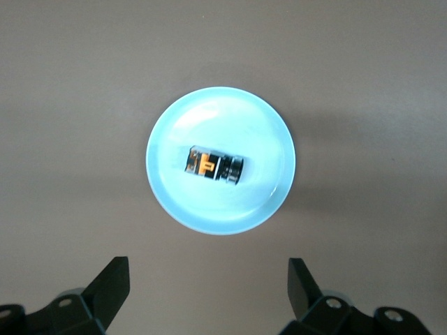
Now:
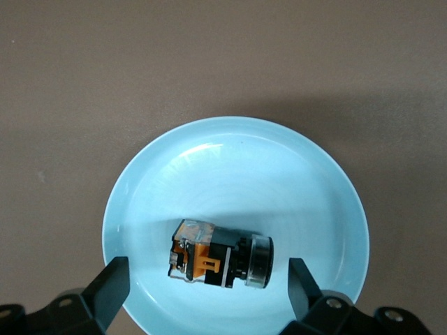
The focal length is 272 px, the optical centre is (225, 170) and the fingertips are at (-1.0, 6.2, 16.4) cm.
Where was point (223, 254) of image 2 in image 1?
[216, 161]
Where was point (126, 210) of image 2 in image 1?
[161, 137]
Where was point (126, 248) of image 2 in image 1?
[158, 158]
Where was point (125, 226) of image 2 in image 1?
[159, 146]
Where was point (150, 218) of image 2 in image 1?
[175, 142]
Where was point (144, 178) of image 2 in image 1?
[173, 119]
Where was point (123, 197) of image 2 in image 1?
[161, 129]
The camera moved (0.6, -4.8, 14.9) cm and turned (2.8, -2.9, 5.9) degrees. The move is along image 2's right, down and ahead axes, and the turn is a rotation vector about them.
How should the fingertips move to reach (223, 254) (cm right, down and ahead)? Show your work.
In image 1: (216, 161)
Lens distortion: small
With the camera's turn undone = (216, 161) rotated by (-2.8, 2.9, -5.9) degrees = (230, 175)
Parallax in y = 175 - 254 = -79 px
Pixels from centre = 175 - 170 = 5 px
Depth = (focal length * move down - pixels from centre * move ahead) / parallax = (272 * (-4.8) - 5 * 14.9) / (-79) = (-1305.6 - 74.5) / (-79) = -1380.1 / (-79) = 17.5 cm
Right of the camera = (x - centre x) * depth / focal length = (223 - 225) * 17.5 / 272 = -0.1 cm
Down from the camera = (y - centre y) * depth / focal length = (254 - 170) * 17.5 / 272 = 5.4 cm
From the fingertips = (right, down, depth) - fingertips = (-0.1, 5.4, 17.5) - (-1.0, 6.2, 16.4) = (0.9, -0.8, 1.1) cm
Between the fingers? maybe
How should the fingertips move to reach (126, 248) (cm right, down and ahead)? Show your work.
In image 1: (158, 158)
Lens distortion: small
With the camera's turn undone = (158, 158) rotated by (-2.8, 2.9, -5.9) degrees = (172, 178)
Parallax in y = 178 - 248 = -70 px
Pixels from centre = 178 - 170 = 8 px
Depth = (focal length * move down - pixels from centre * move ahead) / parallax = (272 * (-4.8) - 8 * 14.9) / (-70) = (-1305.6 - 119.2) / (-70) = -1424.8 / (-70) = 20.4 cm
Right of the camera = (x - centre x) * depth / focal length = (126 - 225) * 20.4 / 272 = -7.4 cm
Down from the camera = (y - centre y) * depth / focal length = (248 - 170) * 20.4 / 272 = 5.8 cm
From the fingertips = (right, down, depth) - fingertips = (-7.4, 5.8, 20.4) - (-1.0, 6.2, 16.4) = (-6.4, -0.4, 4.0) cm
Between the fingers? no
